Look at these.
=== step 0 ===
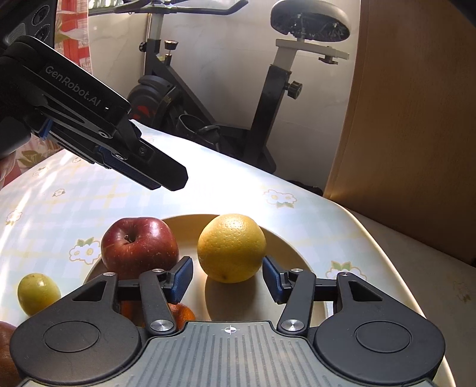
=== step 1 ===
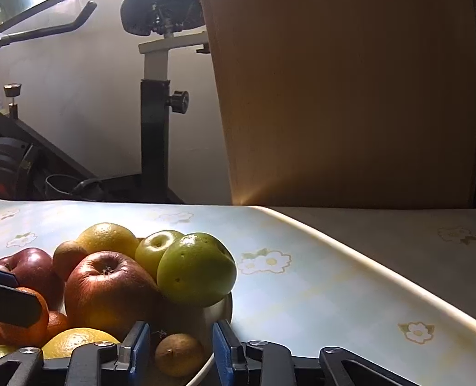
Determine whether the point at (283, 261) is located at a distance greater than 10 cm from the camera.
yes
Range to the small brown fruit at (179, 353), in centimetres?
roughly 15.6 cm
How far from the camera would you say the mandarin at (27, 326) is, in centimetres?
roughly 15.5 cm
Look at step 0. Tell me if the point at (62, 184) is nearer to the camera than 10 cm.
no
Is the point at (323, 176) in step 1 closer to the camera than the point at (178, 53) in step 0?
yes
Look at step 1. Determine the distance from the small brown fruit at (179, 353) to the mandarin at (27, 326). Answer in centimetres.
roughly 9.0 cm
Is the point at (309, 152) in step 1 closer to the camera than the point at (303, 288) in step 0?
no
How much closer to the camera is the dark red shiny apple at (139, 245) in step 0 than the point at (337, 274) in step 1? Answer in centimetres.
11.5 cm
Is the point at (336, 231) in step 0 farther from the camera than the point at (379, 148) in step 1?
no
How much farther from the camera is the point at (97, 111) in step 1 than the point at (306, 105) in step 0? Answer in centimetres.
29.6 cm
